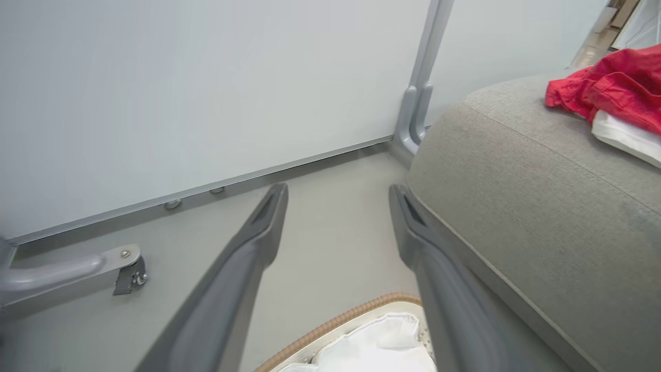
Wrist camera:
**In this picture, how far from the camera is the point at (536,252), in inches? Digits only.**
14.2

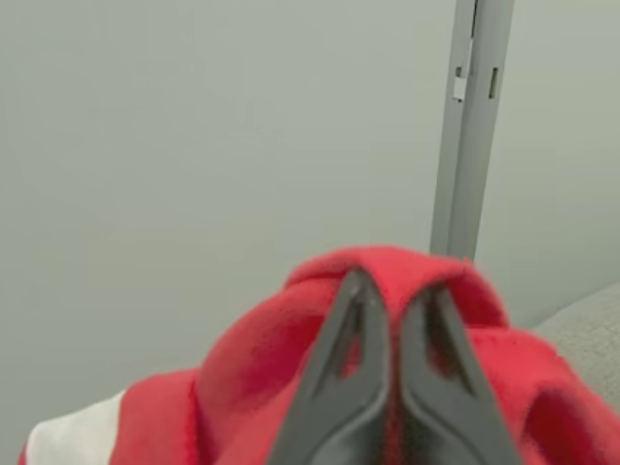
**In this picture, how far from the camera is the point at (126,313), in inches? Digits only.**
25.1

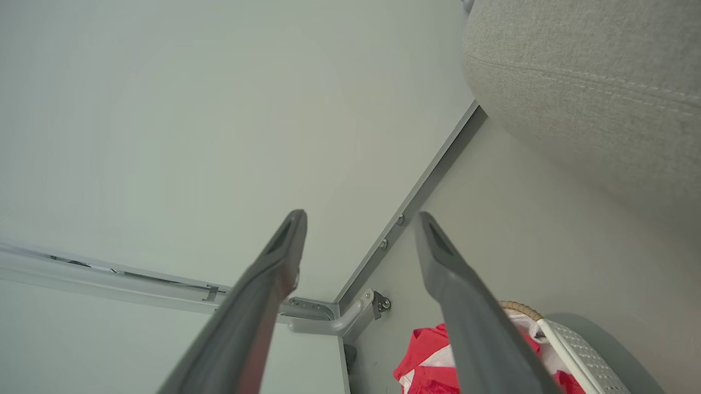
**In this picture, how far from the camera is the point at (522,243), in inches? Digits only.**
20.1

